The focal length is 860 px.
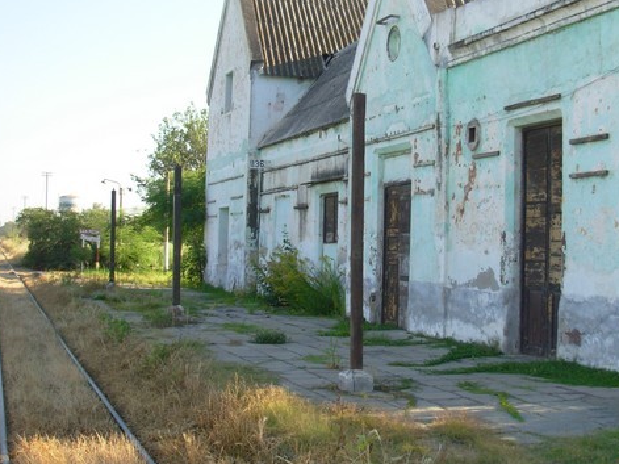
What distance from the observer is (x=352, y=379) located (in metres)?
8.50

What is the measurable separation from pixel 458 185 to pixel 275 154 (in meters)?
10.1

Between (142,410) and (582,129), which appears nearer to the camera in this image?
(142,410)

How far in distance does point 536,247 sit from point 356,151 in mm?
3515

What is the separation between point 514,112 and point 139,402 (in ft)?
19.6

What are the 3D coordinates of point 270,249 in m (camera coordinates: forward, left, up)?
(22.20, 1.00, -0.43)

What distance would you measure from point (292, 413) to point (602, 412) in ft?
8.87

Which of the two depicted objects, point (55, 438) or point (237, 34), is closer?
point (55, 438)

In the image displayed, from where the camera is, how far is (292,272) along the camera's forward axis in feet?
60.4

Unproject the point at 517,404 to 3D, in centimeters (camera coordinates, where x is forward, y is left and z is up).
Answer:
(779, -188, -156)

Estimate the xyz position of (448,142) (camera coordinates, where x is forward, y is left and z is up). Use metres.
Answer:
(12.83, -2.09, 1.34)

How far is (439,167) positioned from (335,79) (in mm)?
9098

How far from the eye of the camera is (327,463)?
5142mm

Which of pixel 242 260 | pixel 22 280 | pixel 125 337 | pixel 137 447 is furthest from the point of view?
pixel 22 280

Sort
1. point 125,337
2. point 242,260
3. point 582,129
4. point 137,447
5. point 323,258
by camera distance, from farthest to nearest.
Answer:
1. point 242,260
2. point 323,258
3. point 125,337
4. point 582,129
5. point 137,447

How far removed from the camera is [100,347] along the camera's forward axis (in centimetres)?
1238

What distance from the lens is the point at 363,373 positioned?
8607mm

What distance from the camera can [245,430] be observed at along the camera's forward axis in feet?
20.5

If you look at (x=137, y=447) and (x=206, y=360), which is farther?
(x=206, y=360)

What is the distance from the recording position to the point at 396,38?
14.9 meters

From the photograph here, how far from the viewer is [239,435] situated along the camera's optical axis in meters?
6.22

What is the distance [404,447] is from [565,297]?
194 inches

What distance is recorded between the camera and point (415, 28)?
1410 centimetres
